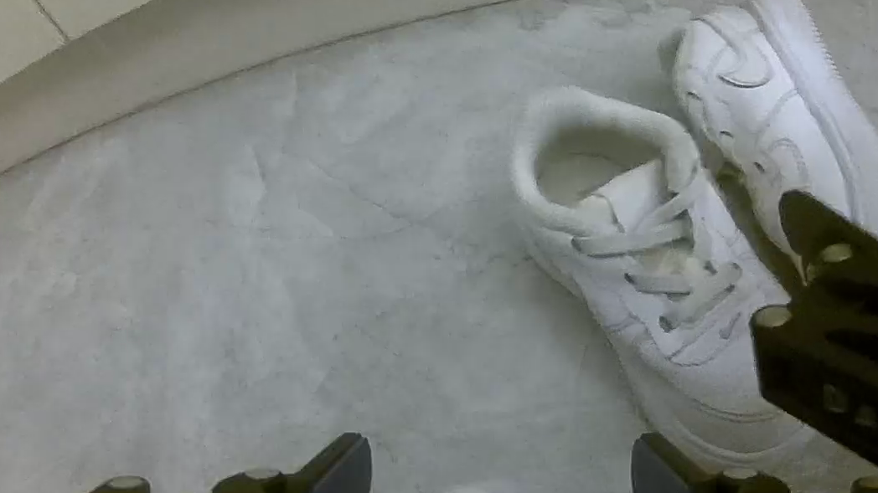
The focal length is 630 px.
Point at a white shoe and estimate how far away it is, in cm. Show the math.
Position in the image: (620, 208)
Endpoints: (593, 315), (737, 228)
Size in pixels = sqrt((737 - 593)**2 + (315 - 228)**2) = 168 px
Real size ~ 5.6 cm
Distance = focal length * real size / size in pixels = 630 * 5.6 / 168 = 21.0 cm
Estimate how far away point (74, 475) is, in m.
0.25
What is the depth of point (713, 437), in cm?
20.3
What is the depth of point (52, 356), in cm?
27.8
